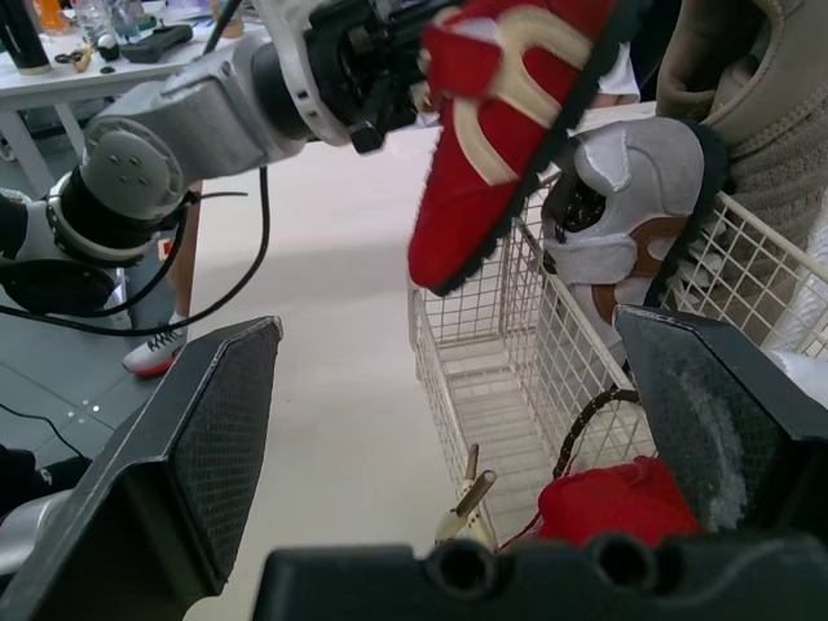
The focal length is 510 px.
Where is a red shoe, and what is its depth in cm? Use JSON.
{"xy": [515, 65], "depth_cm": 16.3}
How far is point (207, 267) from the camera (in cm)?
48.4
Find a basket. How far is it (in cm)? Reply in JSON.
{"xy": [512, 361], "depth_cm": 39.4}
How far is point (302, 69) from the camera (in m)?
0.217
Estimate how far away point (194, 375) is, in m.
0.070
